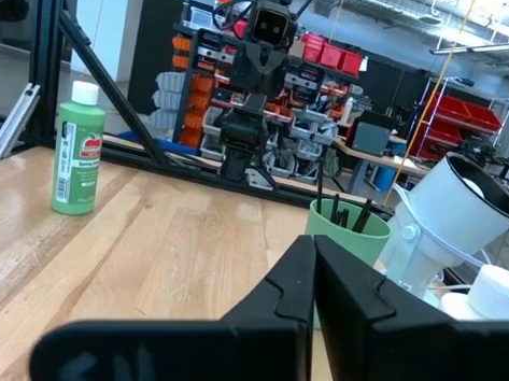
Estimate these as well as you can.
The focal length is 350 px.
the green bottle near <80, 115> size along longest axis: 163 mm
depth reading for the green bottle near <80, 115>: 390 mm
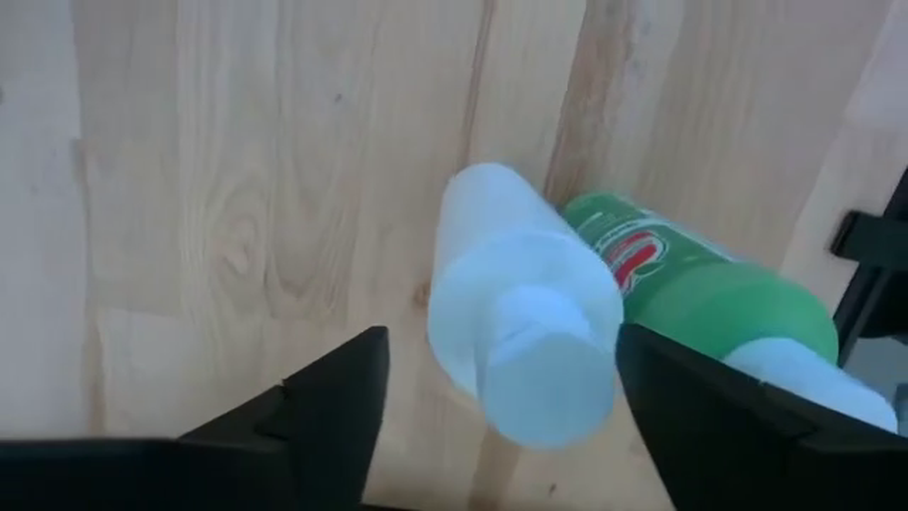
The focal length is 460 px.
depth reading for the white bottle near <525, 303>: 106 mm
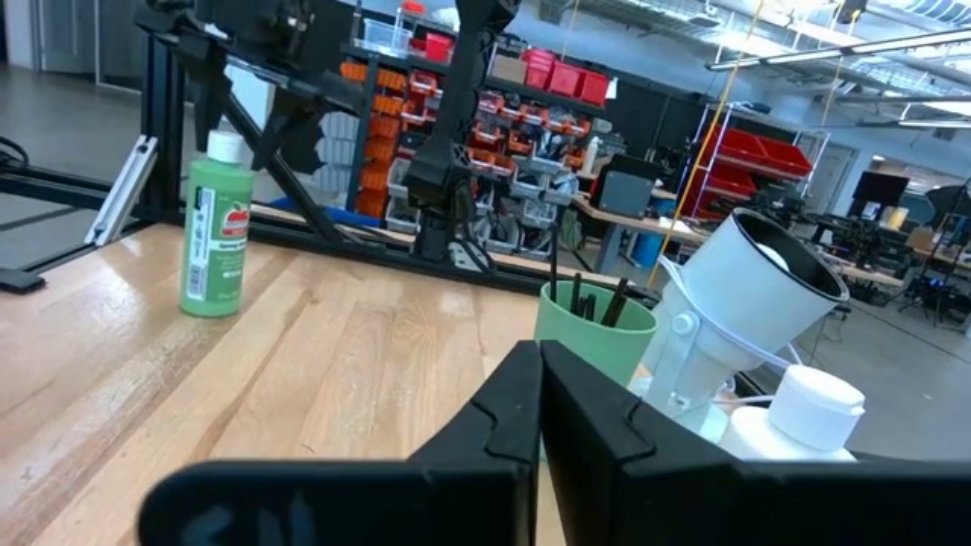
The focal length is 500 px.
depth reading for the green bottle near <220, 179>: 396 mm
